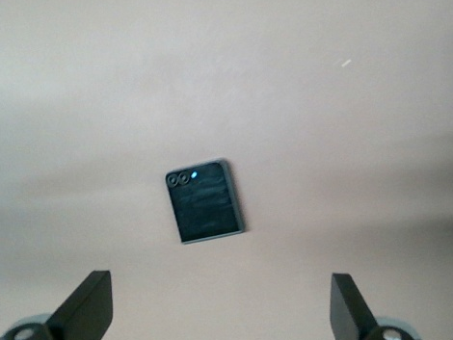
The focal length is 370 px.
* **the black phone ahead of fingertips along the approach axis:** 255 mm
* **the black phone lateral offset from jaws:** left: 39 mm
